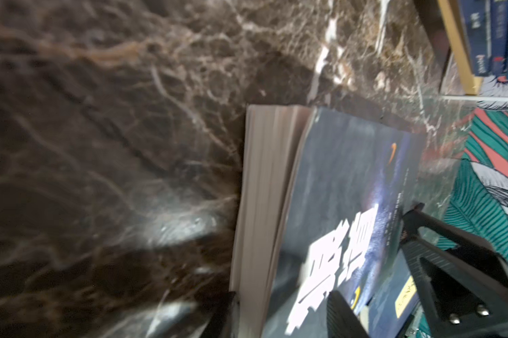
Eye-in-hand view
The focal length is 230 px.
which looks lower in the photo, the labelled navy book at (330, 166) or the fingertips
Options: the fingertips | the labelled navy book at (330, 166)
the fingertips
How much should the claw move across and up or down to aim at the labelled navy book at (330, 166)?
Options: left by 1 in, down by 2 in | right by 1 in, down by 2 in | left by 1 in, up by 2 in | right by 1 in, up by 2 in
right by 1 in, up by 2 in
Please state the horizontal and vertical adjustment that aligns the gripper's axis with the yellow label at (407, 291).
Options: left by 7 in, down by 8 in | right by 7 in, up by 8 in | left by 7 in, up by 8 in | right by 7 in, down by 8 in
right by 7 in, down by 8 in
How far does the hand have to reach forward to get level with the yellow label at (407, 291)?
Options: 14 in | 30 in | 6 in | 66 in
6 in
